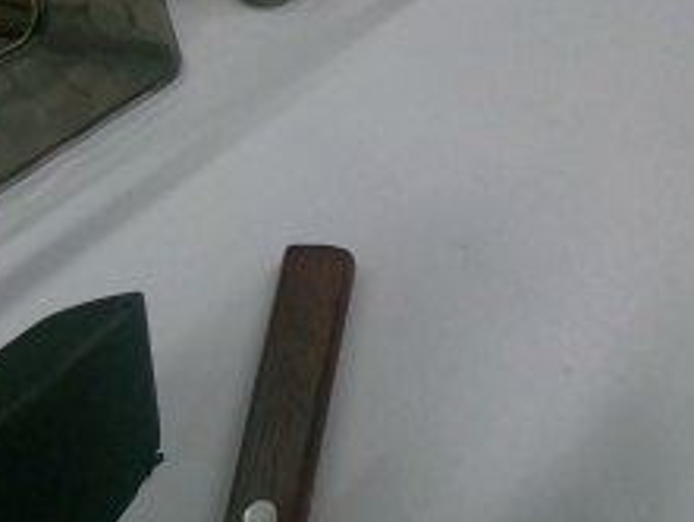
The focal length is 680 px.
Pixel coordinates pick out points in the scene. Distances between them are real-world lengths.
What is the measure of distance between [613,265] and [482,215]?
0.116 feet

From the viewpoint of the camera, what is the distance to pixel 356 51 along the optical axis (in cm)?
21.0

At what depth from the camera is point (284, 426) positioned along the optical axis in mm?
138

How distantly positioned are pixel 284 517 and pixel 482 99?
0.128 m

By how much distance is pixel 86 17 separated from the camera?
17.4 cm

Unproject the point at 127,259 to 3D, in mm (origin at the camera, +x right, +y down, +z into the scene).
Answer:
(-52, 0, 171)

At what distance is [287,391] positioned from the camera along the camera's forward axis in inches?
5.56

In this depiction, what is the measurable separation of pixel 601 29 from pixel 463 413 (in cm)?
13.9

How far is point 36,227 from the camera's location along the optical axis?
0.178 meters

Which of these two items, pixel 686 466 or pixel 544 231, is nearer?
pixel 686 466

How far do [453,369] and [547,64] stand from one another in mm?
107

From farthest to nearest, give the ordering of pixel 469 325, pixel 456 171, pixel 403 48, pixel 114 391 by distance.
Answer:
pixel 403 48, pixel 456 171, pixel 469 325, pixel 114 391

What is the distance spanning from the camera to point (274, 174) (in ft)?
0.605

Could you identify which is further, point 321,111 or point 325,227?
point 321,111

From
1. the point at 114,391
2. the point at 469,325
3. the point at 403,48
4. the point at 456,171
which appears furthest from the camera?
the point at 403,48

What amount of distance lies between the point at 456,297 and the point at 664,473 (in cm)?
5.9

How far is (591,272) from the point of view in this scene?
0.531 ft

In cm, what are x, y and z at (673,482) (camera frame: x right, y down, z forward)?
(6.7, 4.6, 13.3)

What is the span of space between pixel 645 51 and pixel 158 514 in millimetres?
187

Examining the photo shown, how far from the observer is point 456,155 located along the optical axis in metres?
0.185

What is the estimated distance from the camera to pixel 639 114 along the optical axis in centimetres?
19.1

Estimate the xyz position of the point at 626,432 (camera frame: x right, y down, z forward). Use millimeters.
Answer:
(60, 37, 139)
